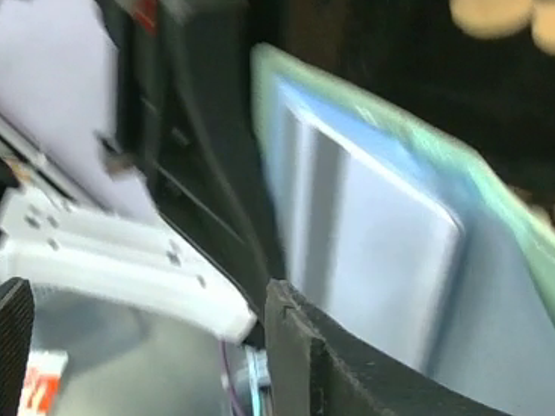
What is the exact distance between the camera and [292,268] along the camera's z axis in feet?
0.73

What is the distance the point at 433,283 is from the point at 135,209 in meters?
0.71

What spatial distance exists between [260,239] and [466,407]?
0.14 metres

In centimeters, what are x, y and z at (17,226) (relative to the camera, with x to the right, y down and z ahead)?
(-18.2, 1.3, 43.5)

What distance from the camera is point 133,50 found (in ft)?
0.69

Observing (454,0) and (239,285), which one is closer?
(239,285)

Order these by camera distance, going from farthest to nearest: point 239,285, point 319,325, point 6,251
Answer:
1. point 6,251
2. point 239,285
3. point 319,325

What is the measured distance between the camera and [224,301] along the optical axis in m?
0.47

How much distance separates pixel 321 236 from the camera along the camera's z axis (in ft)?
0.67

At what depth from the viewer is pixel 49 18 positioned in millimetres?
636

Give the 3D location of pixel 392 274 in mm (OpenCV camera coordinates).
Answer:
(30, 18, 184)

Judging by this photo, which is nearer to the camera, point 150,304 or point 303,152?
point 303,152

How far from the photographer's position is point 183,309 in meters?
0.47

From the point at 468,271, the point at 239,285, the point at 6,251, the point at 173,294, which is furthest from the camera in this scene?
the point at 173,294

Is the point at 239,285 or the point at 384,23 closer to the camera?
the point at 239,285

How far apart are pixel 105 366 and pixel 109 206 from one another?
21.3 cm

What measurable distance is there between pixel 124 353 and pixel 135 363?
2.6 centimetres

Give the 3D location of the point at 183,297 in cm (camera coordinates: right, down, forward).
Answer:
(-6.8, 6.4, 46.5)

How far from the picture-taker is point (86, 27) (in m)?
0.65

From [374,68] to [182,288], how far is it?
9.04 inches

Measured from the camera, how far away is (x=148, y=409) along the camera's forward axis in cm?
66.0

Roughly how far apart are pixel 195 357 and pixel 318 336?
58.8cm

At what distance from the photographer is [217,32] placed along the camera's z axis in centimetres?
18.7
